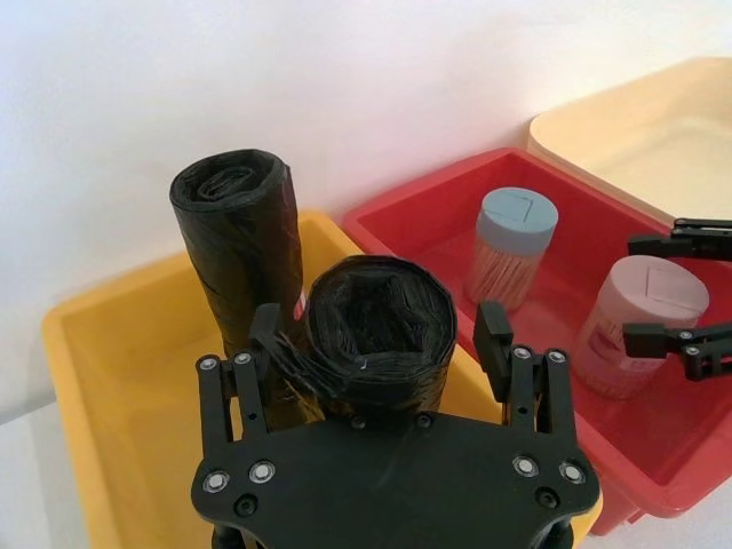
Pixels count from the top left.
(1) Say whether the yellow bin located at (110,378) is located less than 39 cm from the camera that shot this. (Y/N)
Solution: Y
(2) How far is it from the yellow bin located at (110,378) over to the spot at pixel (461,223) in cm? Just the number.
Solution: 29.6
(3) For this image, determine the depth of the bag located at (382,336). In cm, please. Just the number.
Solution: 14.5
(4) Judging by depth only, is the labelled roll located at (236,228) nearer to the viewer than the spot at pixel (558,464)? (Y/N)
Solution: N
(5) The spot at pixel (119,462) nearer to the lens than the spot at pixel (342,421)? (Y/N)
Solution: N
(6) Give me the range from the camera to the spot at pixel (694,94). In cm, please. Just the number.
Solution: 55.6
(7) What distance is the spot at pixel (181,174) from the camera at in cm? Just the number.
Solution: 18.4
